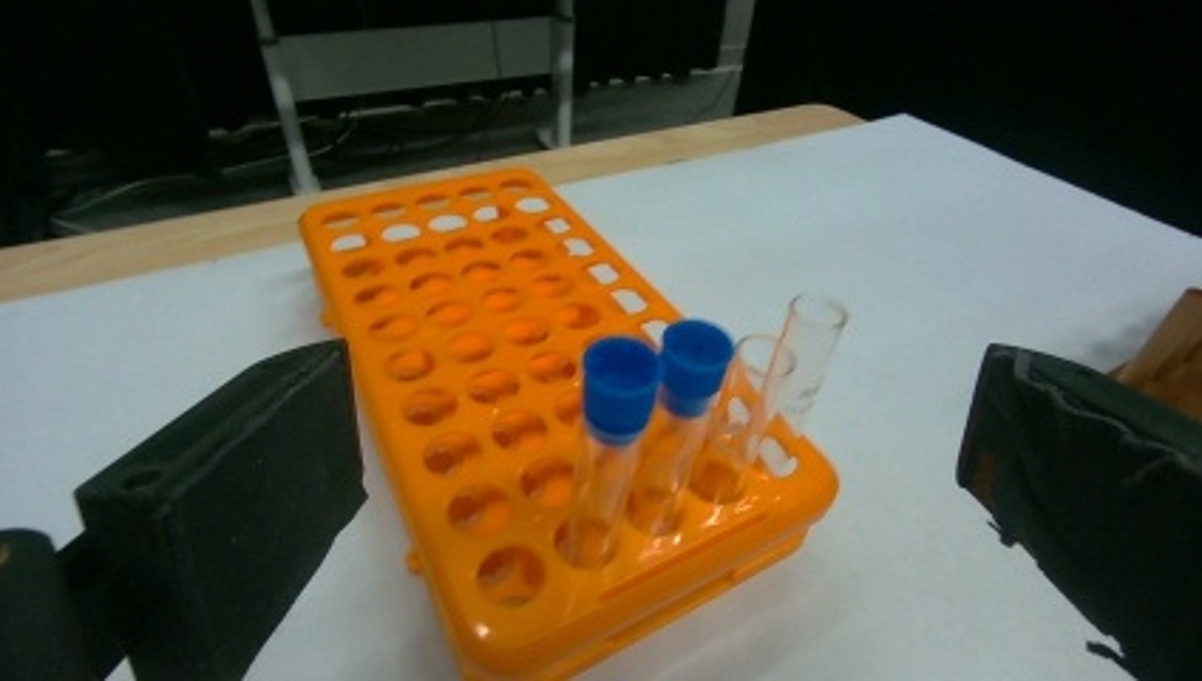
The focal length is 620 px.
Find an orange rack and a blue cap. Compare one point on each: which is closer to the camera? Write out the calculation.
Orange rack: at (474, 282), depth ≈ 26.1 cm
Blue cap: at (698, 347), depth ≈ 14.1 cm
Comparison: 14.1 < 26.1
Answer: blue cap
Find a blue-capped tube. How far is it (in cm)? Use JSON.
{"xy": [625, 373], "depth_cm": 12.6}
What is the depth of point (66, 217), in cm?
149.5
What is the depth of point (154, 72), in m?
1.32
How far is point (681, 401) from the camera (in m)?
0.14
